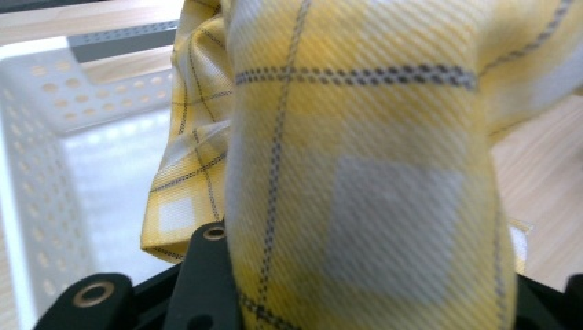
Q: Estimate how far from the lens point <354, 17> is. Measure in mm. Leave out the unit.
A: 53
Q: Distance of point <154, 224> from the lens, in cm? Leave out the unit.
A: 11.8
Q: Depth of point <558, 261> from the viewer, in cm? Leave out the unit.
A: 30.6
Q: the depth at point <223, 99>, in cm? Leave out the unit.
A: 13.6
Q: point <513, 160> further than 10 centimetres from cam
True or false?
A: True.
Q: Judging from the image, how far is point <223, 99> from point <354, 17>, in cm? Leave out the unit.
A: 9.3
